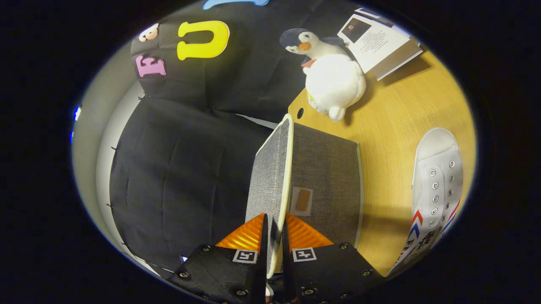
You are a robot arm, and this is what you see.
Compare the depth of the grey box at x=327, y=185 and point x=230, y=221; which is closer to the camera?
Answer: The grey box at x=327, y=185.
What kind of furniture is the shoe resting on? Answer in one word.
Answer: Table
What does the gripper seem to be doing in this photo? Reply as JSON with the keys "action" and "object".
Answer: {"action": "gripping or reaching for the edge", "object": "grey fabric box"}
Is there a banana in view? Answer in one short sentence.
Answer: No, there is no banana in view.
